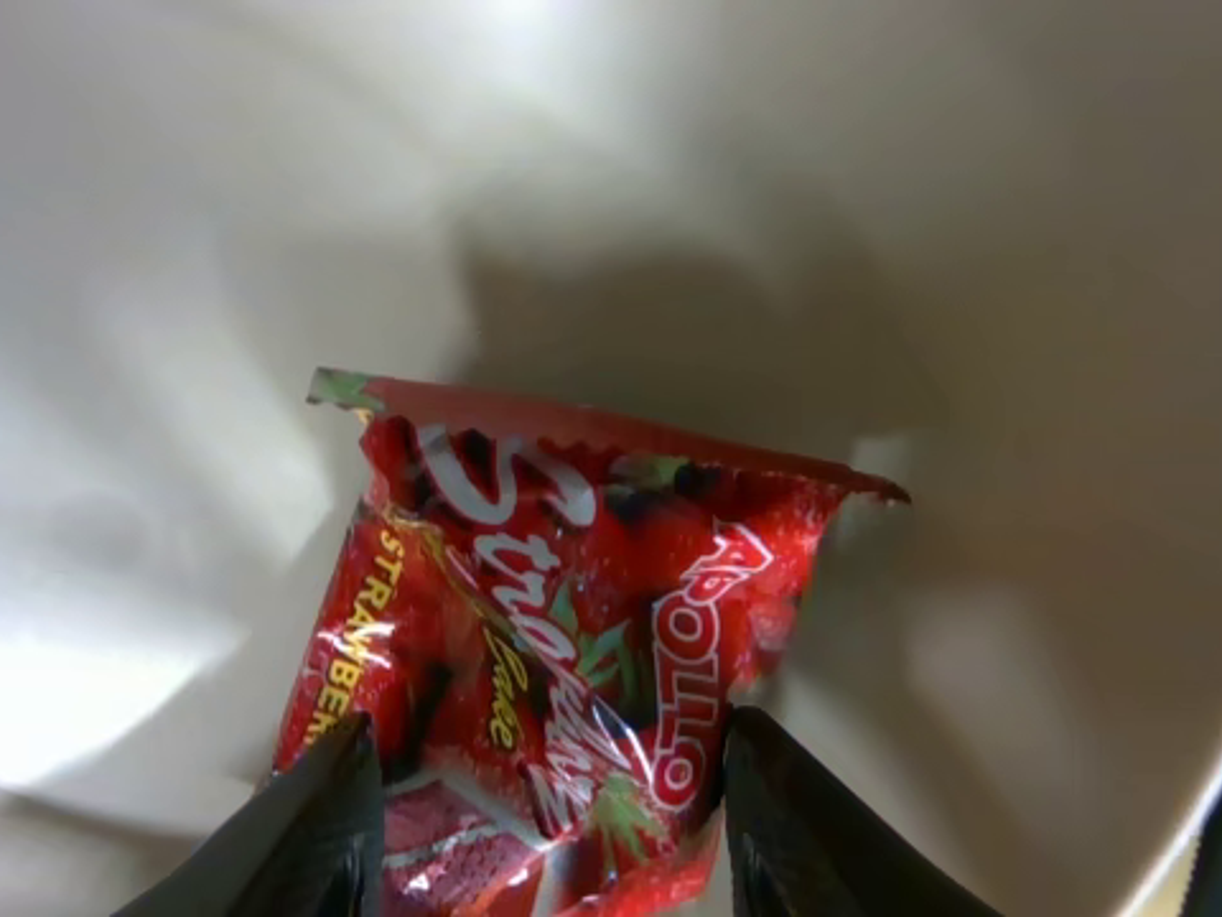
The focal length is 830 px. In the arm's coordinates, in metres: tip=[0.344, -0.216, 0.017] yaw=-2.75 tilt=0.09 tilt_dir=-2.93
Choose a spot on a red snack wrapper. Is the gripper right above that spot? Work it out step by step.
Red snack wrapper: at (558, 635)
Where the gripper would land: (551, 753)
Offset right in the image ≈ 0.000 m
Offset up in the image ≈ 0.023 m
Image right, in the arm's axes = (cos(yaw), sin(yaw)) = (cos(-2.75), sin(-2.75)) = (-0.924, -0.382)
Image up, in the arm's axes = (-sin(yaw), cos(yaw)) = (0.382, -0.924)
Move = offset right · image right + offset up · image up = 0.000 · (-0.924, -0.382) + 0.023 · (0.382, -0.924) = (0.009, -0.021) m
New position = tip + move = (0.344, -0.216) + (0.009, -0.021) = (0.353, -0.237) m
Distance to move = √(0.009² + (-0.021)²) = 0.023 m
Lined up (within 0.02 m)? 0.023 ≥ 0.02, so no
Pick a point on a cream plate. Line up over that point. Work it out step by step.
Cream plate: at (47, 383)
Where the gripper would land: (551, 753)
Offset right in the image ≈ -0.054 m
Offset up in the image ≈ 0.039 m
Image right, in the arm's axes = (cos(yaw), sin(yaw)) = (cos(-2.75), sin(-2.75)) = (-0.924, -0.382)
Image up, in the arm's axes = (-sin(yaw), cos(yaw)) = (0.382, -0.924)
Move = offset right · image right + offset up · image up = -0.054 · (-0.924, -0.382) + 0.039 · (0.382, -0.924) = (0.065, -0.015) m
New position = tip + move = (0.344, -0.216) + (0.065, -0.015) = (0.409, -0.231) m
Distance to move = √(0.065² + (-0.015)²) = 0.067 m
Lined up before the move (within 0.02 m)? 0.067 ≥ 0.02, so no
